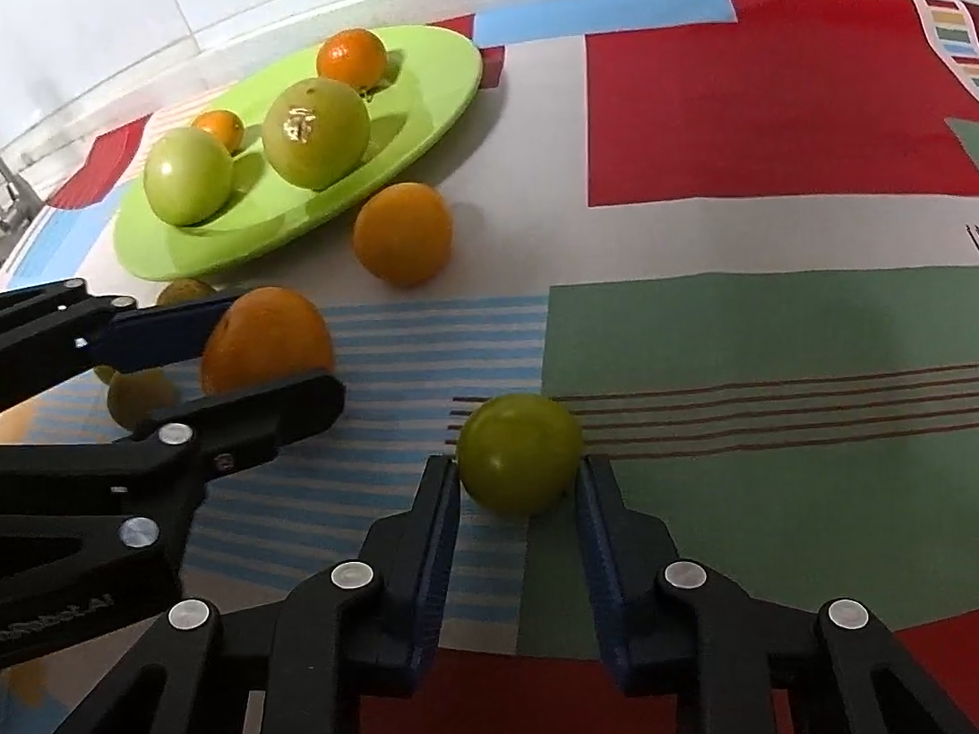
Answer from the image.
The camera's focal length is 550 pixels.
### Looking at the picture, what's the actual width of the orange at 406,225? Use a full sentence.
The real-world width of the orange at 406,225 is close to 1.3 inches.

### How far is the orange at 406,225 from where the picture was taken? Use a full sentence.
The distance between the camera and the orange at 406,225 comes out to 6.9 inches.

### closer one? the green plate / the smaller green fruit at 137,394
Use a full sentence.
Of the green plate and the smaller green fruit at 137,394, the camera is closer to the smaller green fruit.

